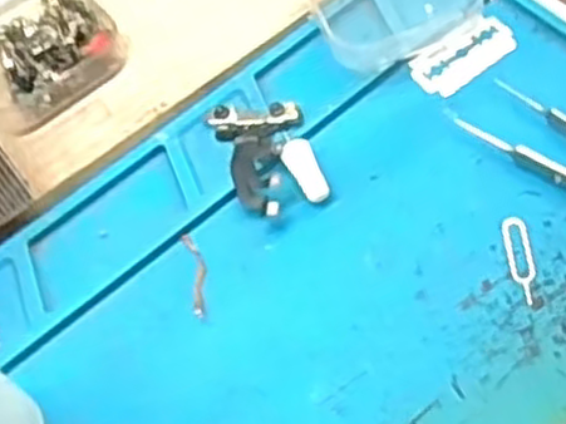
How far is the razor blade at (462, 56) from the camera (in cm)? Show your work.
Opposite edges: (418, 86), (504, 24)
True size: about 4.1 cm
Size in pixels = sqrt((504 - 418)^2 + (86 - 24)^2) = 106 px
Focal length: about 910 px
Distance from the camera = focal length * true size / size in pixels = 910 * 4.1 / 106 = 35.2 cm
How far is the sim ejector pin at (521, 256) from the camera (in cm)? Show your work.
Opposite edges: (510, 217), (530, 308)
True size: about 3.1 cm
Size in pixels = sqrt((530 - 510)^2 + (308 - 217)^2) = 93 px
Distance from the camera = focal length * true size / size in pixels = 910 * 3.1 / 93 = 30.3 cm
